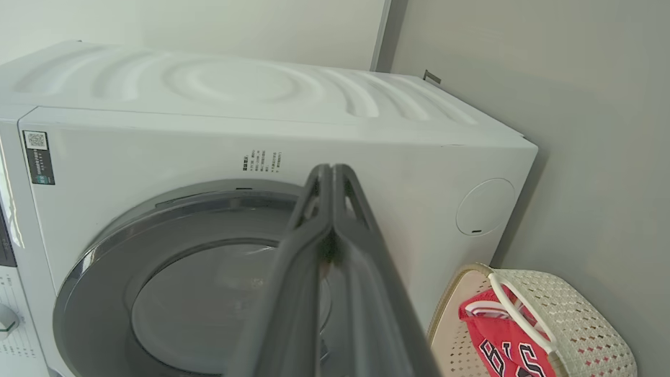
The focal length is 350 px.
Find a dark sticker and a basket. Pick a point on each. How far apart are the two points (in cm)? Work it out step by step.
Dark sticker: at (33, 137), depth ~ 35.3 cm
Basket: at (590, 357), depth ~ 37.1 cm
Difference in the image plane ~ 63.1 cm
Depth difference = 37.1 - 35.3 = 1.8 cm
Straight-line distance = sqrt(difference in the image plane**2 + depth difference**2) = sqrt(63.1**2 + 1.8**2) = 63.1 cm
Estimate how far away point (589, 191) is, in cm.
47.2
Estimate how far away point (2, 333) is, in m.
0.434
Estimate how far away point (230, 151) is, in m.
0.410
